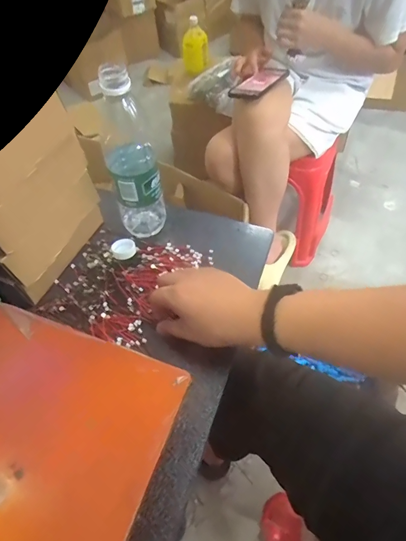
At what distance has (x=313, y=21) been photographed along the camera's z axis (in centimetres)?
80.3

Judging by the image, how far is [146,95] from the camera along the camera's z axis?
78.98 inches

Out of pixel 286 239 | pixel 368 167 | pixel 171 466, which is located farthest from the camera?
pixel 368 167

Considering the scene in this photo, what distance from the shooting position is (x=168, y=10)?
197.8cm

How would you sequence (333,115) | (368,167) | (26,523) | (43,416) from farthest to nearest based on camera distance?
(368,167) > (333,115) > (43,416) > (26,523)

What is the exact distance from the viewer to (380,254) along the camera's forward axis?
1328 mm

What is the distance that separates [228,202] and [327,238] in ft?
1.791

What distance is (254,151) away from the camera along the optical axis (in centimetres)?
82.8

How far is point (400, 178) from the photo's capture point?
1538mm

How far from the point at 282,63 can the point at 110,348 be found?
0.870 metres

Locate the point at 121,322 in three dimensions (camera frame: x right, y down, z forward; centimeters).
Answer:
(-10.0, 6.4, 44.2)

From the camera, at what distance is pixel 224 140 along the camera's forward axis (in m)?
0.846

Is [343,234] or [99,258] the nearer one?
[99,258]

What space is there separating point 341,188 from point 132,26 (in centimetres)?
143.9

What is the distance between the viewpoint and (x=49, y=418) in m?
0.281

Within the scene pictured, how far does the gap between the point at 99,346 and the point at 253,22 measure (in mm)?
963

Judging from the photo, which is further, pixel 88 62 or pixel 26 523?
pixel 88 62

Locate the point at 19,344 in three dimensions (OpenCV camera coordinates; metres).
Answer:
(-0.159, 0.064, 0.312)

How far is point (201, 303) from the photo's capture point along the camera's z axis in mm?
374

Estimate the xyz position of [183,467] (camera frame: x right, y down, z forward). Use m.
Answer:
(-0.020, 0.195, 0.356)

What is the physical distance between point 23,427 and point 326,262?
119.1 cm

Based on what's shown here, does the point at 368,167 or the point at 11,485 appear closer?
the point at 11,485

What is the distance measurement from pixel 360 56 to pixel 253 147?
35.4 centimetres
